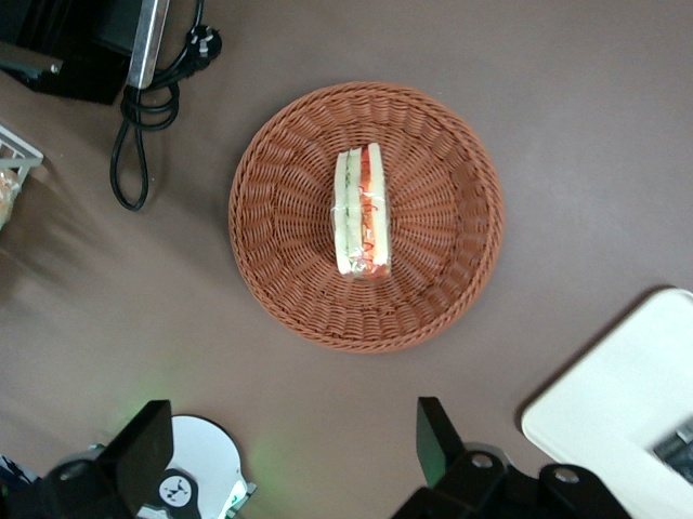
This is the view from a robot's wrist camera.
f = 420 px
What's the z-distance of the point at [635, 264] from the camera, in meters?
0.489 m

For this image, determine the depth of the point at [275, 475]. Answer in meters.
0.604 m

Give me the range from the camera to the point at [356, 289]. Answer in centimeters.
50.9 cm

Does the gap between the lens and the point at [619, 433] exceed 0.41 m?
yes

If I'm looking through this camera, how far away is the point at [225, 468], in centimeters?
58.0 cm

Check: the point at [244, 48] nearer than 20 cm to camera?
no

